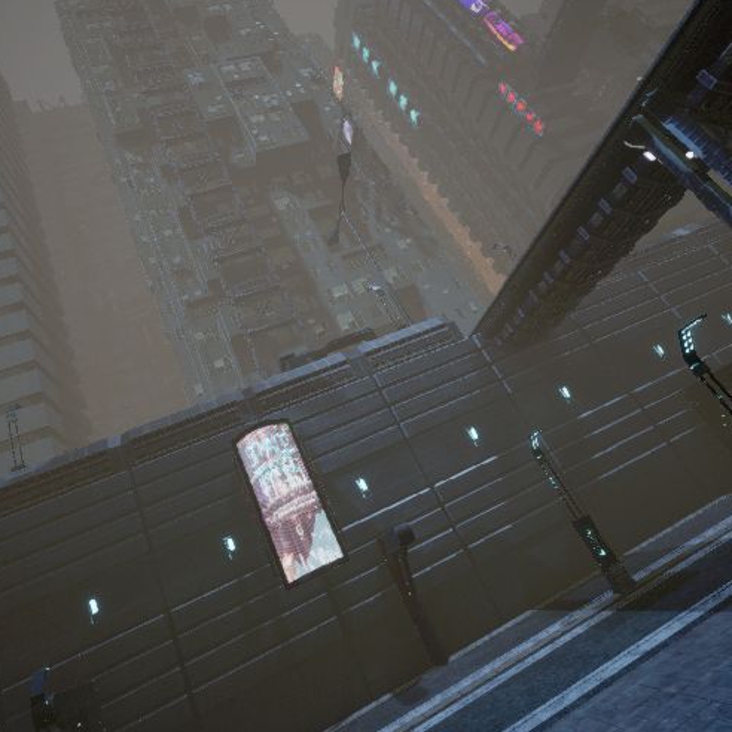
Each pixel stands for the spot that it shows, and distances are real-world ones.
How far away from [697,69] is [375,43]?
6709cm

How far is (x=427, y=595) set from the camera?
65.8ft

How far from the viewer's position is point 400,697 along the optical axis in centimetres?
1700

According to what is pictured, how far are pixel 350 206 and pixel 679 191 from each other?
129ft

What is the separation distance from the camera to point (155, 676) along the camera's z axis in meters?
17.2

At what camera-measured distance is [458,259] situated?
78298 millimetres

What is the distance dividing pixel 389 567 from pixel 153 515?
997 centimetres

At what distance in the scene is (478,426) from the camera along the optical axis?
938 inches

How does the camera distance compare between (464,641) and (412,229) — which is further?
(412,229)

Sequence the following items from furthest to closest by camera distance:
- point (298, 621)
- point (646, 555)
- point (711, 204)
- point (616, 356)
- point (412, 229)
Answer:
point (412, 229), point (616, 356), point (646, 555), point (298, 621), point (711, 204)

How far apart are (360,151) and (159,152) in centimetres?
2104

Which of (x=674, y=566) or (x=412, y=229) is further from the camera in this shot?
(x=412, y=229)

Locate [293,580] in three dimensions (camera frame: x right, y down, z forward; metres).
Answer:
(-2.86, 8.35, 18.61)

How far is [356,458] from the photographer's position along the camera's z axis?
21885 millimetres

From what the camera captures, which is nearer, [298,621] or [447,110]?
[298,621]

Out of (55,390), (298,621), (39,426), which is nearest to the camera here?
(298,621)

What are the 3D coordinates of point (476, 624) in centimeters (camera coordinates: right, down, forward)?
(437, 1035, 1989)

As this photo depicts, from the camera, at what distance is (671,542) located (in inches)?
791

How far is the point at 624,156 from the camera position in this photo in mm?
15659

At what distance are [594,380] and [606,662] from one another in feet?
54.7

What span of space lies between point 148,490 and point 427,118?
60.5m

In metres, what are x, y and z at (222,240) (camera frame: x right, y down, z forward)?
(-13.72, -11.98, 43.92)

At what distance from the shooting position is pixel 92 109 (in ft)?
175
